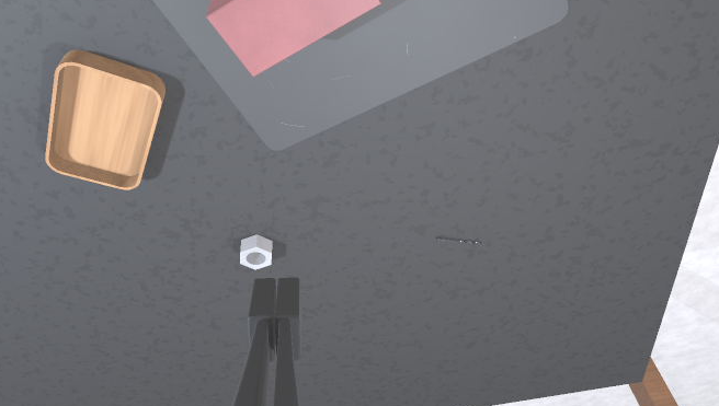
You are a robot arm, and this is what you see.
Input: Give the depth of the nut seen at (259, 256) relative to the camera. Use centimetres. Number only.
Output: 54.6
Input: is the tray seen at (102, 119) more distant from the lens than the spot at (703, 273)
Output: No
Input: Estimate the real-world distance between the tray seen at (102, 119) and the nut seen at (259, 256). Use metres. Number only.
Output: 0.212
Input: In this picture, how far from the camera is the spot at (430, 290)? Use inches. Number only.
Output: 24.8
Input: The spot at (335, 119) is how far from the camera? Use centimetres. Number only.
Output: 44.0
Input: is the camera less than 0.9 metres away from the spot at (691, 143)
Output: Yes
